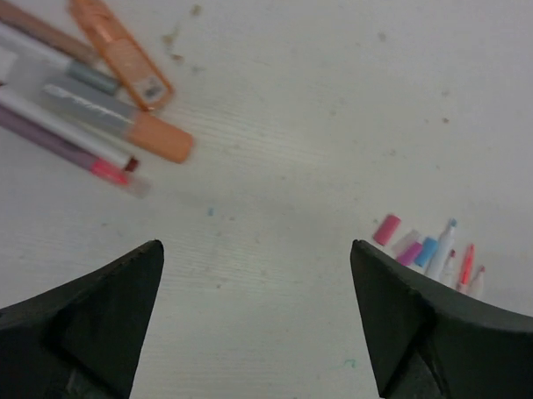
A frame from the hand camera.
Counting only the direction the gripper points, the blue cap @ (429, 245) is ahead of the jaw tips by 11 centimeters.
Relative to the gripper, the red pen @ (469, 259) is on the right.
